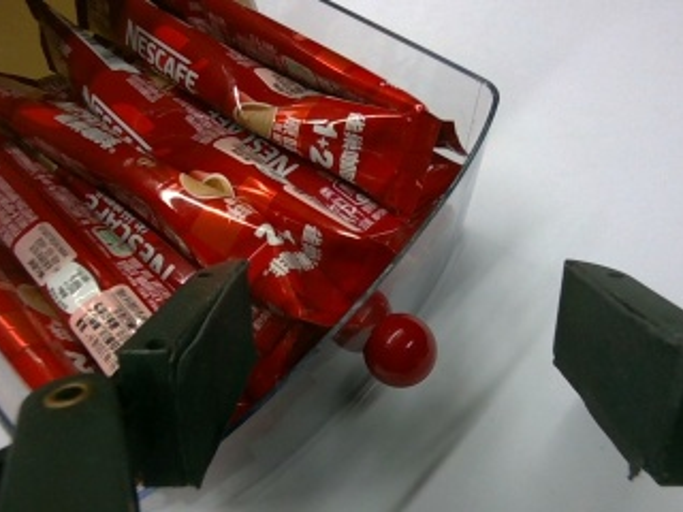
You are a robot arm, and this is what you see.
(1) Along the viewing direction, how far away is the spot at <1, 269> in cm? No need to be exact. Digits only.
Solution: 10
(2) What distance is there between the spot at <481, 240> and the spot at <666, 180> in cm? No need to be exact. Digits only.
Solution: 7
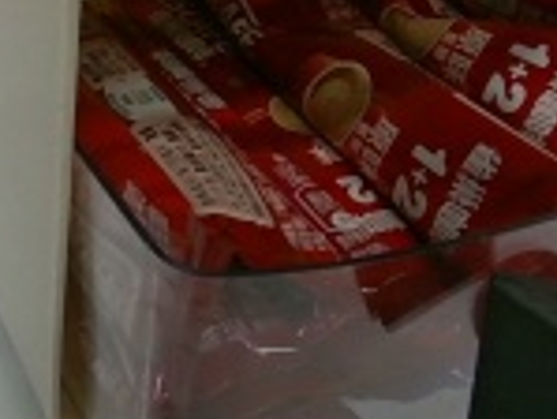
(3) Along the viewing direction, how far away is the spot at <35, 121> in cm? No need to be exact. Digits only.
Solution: 9
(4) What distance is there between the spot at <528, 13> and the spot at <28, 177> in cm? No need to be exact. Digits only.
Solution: 11
